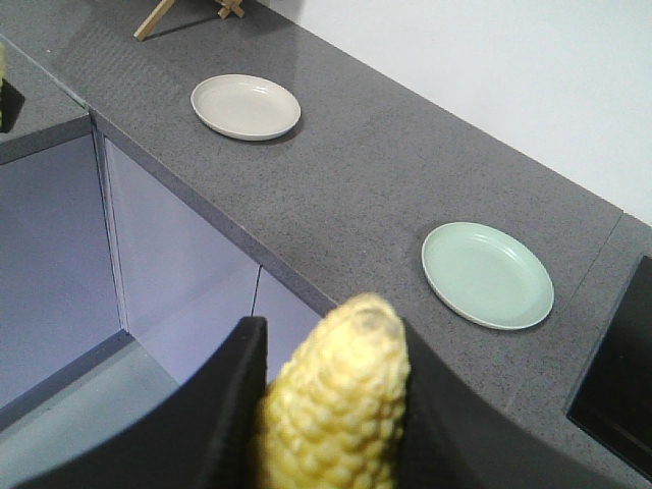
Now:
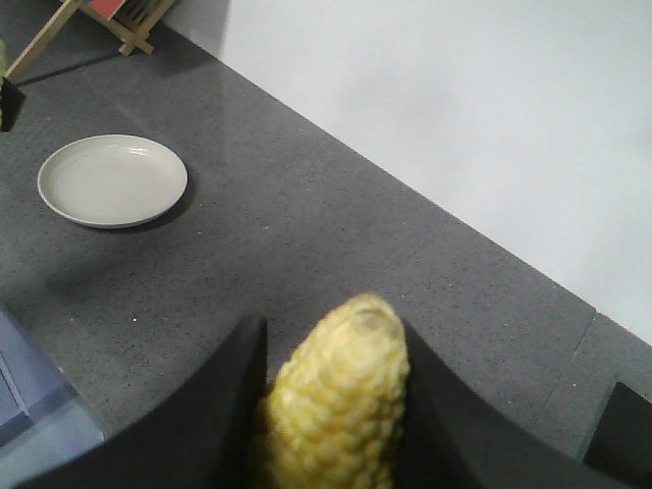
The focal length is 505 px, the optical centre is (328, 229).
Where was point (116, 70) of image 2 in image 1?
[218, 29]
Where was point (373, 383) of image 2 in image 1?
moved
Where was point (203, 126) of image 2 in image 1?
[296, 73]
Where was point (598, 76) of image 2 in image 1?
[628, 19]
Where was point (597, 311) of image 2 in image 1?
[623, 211]
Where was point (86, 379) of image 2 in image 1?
[258, 235]
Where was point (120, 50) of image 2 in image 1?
[219, 13]
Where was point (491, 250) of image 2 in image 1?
[536, 169]
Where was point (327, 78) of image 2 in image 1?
[397, 34]
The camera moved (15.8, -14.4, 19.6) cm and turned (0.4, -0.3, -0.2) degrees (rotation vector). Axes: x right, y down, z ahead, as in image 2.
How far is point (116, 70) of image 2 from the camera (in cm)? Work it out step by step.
Same point in image 1: (218, 29)
Lens distortion: small
With the camera's turn undone = (218, 29) rotated by (-0.4, 0.3, 0.2) degrees = (222, 33)
Parallax in x = 222 - 116 = 106 px
Pixels from centre = 222 - 328 = -106 px
Depth = (focal length · move right - pixels from centre · move ahead) / parallax = (505 · 15.8 - (-106) · 19.6) / 106 = (7979 - (-2077.6)) / 106 = 10056.6 / 106 = 94.9 cm
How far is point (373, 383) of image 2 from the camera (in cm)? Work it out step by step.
Same point in image 1: it moved, so can't triangulate
Depth ≈ 8.9 cm
